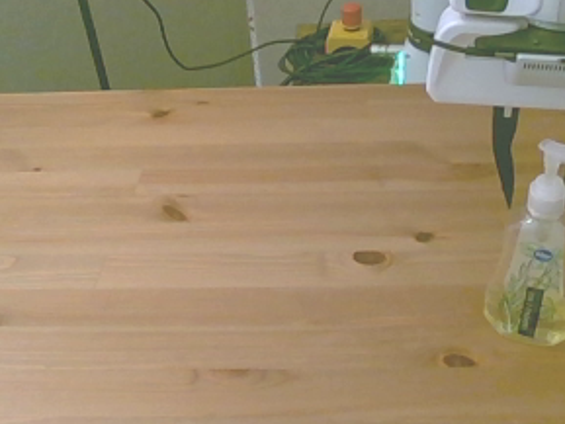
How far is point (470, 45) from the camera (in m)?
0.594
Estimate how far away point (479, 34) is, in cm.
58.3
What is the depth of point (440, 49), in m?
0.591
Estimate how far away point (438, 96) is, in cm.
61.5
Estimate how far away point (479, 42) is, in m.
0.591
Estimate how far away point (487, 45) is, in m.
0.592
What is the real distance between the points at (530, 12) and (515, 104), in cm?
8.7
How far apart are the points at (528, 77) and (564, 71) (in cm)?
2.6
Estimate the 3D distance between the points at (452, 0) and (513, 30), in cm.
5.0
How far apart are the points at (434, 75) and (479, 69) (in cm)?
3.5
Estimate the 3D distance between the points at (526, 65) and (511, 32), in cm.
3.5
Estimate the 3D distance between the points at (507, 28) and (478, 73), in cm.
4.6
